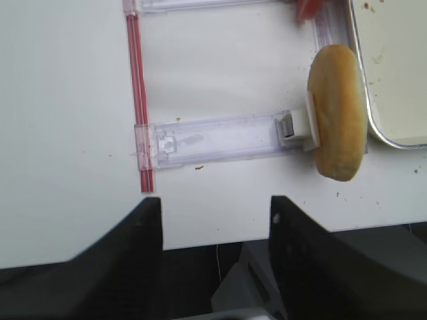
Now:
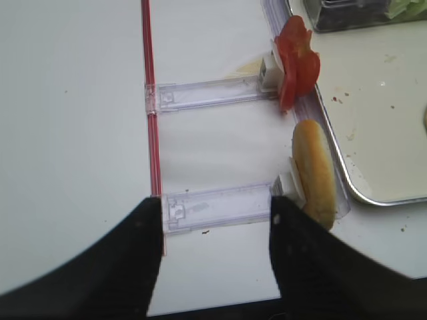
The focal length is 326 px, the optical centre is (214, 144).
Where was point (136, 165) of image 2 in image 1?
[115, 84]
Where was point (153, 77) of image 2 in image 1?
out of view
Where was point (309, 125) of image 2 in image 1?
[342, 56]
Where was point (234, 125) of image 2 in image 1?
[237, 37]
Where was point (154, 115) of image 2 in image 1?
[135, 16]
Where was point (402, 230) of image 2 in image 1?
[415, 171]
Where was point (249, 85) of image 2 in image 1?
out of view
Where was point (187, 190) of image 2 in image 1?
[178, 118]
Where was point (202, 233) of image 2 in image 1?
[195, 168]
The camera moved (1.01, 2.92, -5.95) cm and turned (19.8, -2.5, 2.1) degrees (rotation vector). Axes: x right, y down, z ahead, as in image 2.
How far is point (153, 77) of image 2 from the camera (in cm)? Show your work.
Same point in image 1: out of view, so can't triangulate
Depth: about 39.8 cm
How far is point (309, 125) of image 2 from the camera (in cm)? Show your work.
Same point in image 1: (342, 56)
Lens distortion: small
Corrected for the turn = (342, 56) rotated by (-19.8, 2.5, -2.1) degrees = (353, 165)
Disparity in x = 353 - 309 = 44 px
Pixels from centre = 353 - 214 = 139 px
Depth = (focal length * move right - pixels from centre * move ahead) / disparity = (326 * 1.01 - 139 * (-5.95)) / 44 = (329.26 - (-827.05)) / 44 = 1156.31 / 44 = 26.3 cm
